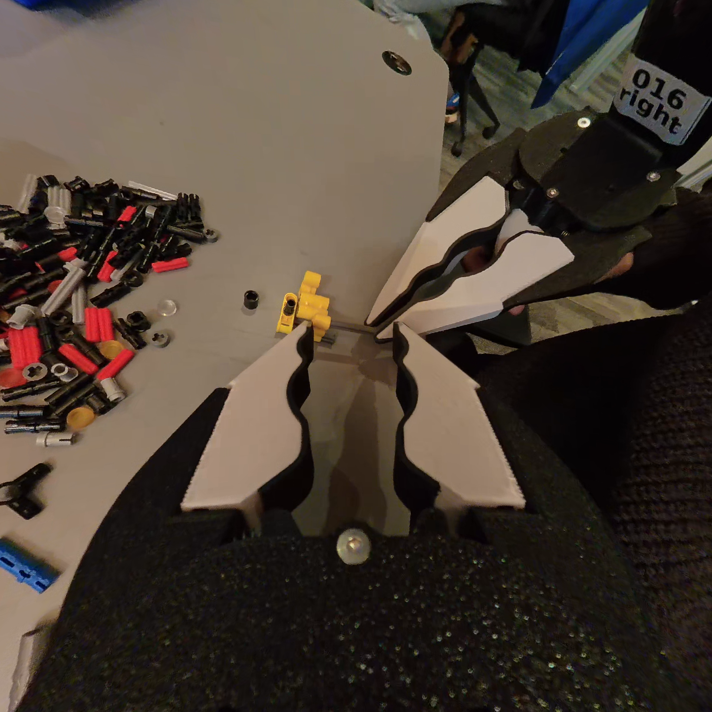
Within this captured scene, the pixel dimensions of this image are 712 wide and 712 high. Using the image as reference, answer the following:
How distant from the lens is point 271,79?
235mm

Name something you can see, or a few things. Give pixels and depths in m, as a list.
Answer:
- grey table (269, 154): 0.208 m
- axle (348, 327): 0.181 m
- blue beam (27, 570): 0.098 m
- loose black bush (250, 298): 0.164 m
- small yellow assembly (312, 304): 0.159 m

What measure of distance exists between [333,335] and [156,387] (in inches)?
3.59

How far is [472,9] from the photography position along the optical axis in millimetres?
1215

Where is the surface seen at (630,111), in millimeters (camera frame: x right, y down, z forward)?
(131, -116, 142)

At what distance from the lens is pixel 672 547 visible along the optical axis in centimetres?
11.3

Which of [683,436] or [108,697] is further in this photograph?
[683,436]

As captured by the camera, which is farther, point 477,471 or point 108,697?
point 477,471

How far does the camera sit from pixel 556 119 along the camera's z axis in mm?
156

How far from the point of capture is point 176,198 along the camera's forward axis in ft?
0.545

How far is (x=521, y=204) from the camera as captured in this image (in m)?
0.168

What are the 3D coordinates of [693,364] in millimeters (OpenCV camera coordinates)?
(155, 4, 137)

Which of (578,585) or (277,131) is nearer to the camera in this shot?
(578,585)

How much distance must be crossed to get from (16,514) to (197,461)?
9.5 centimetres

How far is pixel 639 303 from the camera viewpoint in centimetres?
182.9

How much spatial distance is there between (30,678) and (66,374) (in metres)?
0.097

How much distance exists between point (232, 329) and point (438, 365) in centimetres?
10.9

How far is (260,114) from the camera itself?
21.8cm
